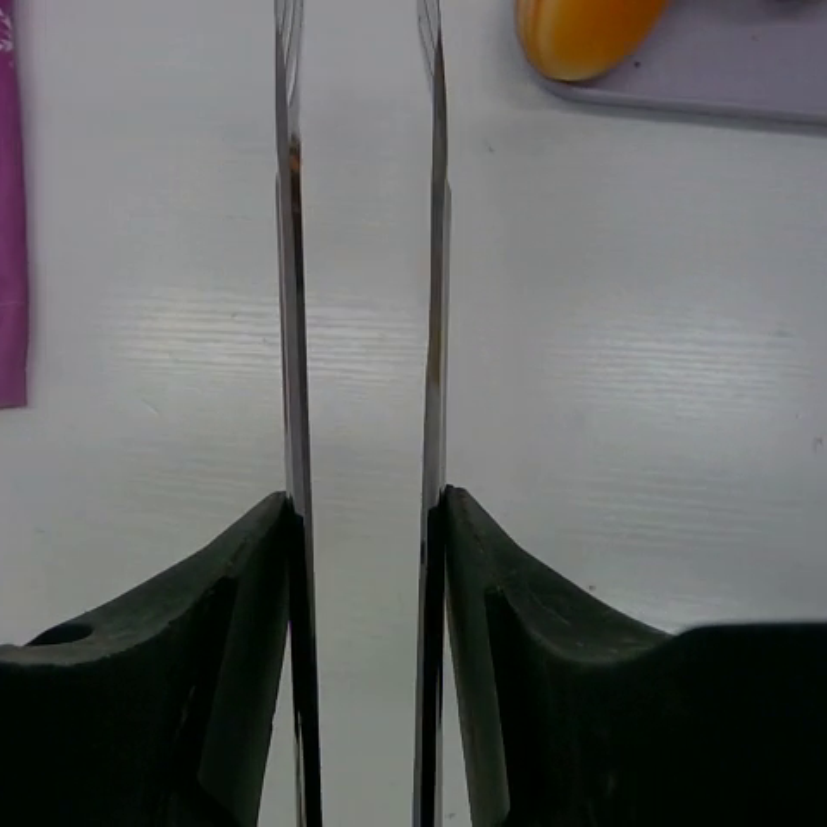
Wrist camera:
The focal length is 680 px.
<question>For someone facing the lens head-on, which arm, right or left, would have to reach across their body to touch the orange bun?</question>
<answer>Right.</answer>
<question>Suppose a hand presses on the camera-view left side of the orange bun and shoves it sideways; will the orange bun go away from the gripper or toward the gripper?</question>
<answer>Away from the gripper.</answer>
